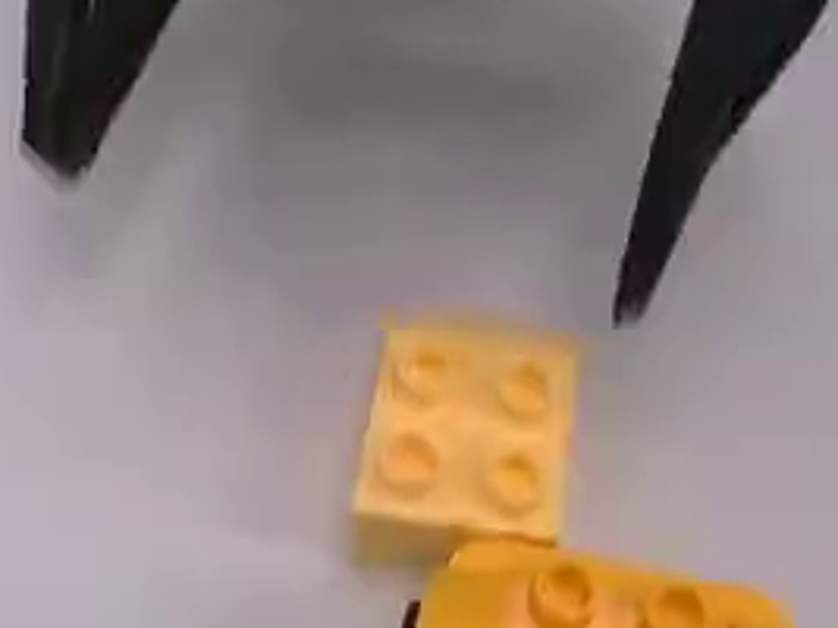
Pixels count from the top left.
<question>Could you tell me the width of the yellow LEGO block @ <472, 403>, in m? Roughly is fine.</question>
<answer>Roughly 0.03 m.</answer>
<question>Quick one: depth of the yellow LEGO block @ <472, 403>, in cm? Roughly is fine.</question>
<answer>It's roughly 20 cm from the lens.</answer>
